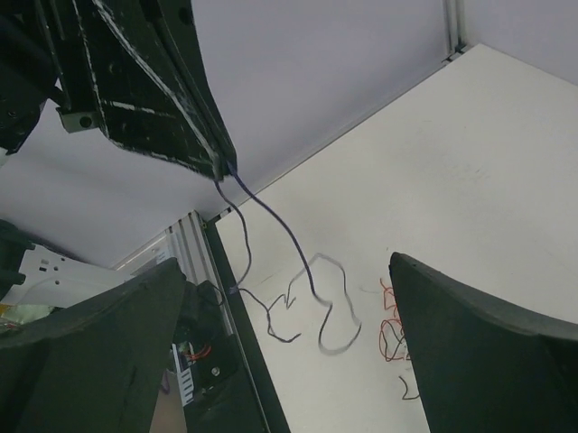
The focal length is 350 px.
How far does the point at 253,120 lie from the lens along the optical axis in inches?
29.50

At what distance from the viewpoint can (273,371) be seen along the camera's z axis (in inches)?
22.22

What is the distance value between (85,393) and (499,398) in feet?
0.296

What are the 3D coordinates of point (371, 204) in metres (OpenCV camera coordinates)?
(0.151, -0.031, 0.652)

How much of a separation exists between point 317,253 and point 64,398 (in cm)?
58.1

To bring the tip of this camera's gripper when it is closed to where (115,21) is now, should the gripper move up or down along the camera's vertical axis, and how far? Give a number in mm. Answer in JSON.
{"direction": "up", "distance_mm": 103}

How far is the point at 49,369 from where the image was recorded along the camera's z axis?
0.066m

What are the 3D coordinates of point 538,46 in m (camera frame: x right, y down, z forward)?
(0.442, -0.311, 0.621)

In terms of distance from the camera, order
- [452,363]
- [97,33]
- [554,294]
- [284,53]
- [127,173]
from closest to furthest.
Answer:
[452,363] < [97,33] < [554,294] < [284,53] < [127,173]

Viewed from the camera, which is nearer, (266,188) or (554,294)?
(554,294)

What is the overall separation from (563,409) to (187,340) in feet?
2.041

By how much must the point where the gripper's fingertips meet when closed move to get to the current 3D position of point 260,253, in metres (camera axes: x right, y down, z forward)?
(-0.057, 0.045, 0.552)

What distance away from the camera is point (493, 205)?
554 millimetres

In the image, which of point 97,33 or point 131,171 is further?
point 131,171

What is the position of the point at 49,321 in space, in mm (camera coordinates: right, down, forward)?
(-58, 24, 83)

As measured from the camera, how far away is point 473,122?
653mm

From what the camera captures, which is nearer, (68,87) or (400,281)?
(400,281)

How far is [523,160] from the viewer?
1.880ft

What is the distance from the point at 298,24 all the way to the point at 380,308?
1.728ft

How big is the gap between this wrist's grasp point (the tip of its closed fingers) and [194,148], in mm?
67

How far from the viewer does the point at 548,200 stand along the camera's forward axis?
522 millimetres

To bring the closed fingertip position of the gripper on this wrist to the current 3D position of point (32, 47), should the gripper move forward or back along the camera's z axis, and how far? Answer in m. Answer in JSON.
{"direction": "forward", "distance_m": 0.066}

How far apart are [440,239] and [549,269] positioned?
0.482ft

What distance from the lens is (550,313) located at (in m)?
0.449

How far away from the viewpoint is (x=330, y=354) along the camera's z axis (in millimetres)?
539

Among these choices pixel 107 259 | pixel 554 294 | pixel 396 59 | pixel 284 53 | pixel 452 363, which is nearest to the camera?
pixel 452 363

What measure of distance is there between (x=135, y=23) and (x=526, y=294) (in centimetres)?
53.4
